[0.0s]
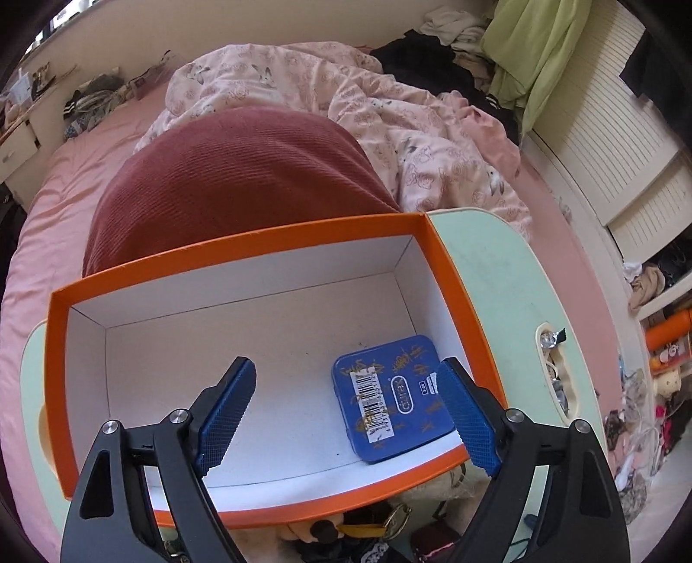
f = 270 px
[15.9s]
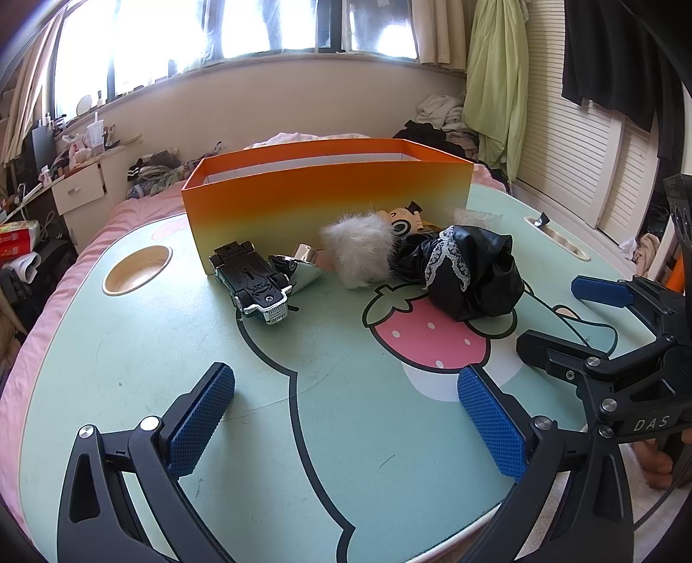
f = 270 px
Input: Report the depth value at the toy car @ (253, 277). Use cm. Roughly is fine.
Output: 14 cm
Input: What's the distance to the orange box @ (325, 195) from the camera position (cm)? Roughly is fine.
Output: 17 cm
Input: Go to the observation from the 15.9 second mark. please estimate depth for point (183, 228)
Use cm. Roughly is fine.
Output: 25 cm
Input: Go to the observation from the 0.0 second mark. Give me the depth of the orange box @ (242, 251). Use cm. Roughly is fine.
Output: 13 cm
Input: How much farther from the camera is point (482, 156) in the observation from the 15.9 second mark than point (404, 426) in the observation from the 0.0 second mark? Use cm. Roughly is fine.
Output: 92 cm
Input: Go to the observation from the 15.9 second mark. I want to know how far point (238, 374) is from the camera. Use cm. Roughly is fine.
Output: 12 cm
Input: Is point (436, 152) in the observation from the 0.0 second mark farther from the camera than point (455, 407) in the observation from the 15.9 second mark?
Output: yes
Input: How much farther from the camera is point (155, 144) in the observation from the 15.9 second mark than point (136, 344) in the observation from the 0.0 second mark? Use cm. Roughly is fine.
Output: 87 cm
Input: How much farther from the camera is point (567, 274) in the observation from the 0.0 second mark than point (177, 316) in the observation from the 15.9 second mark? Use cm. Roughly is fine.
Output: 39 cm
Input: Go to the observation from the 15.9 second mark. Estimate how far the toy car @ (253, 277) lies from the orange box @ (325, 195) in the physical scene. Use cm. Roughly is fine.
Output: 8 cm
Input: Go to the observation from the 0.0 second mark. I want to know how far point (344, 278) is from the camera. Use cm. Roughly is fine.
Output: 18 cm
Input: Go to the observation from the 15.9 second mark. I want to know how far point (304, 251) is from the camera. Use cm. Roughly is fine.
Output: 16 cm
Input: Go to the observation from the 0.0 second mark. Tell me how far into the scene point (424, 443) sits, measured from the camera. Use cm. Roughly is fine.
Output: 13 cm
